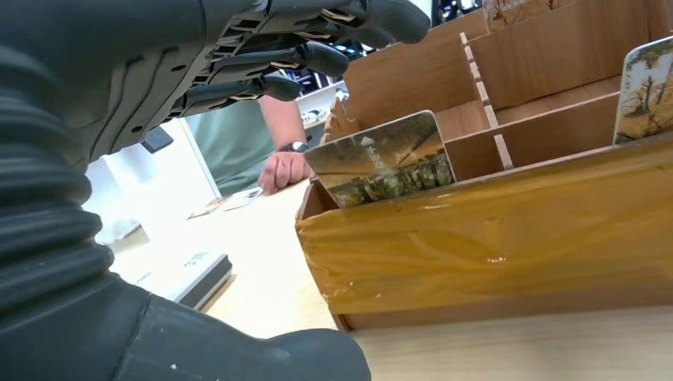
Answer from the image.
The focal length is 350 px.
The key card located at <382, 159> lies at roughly 14cm from the camera.
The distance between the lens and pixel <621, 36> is 20cm.
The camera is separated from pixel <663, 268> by 13cm.
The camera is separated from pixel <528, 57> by 22cm.
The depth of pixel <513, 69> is 23cm.
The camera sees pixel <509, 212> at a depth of 14cm.
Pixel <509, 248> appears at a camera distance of 14cm.
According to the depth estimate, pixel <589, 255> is 13cm from the camera.
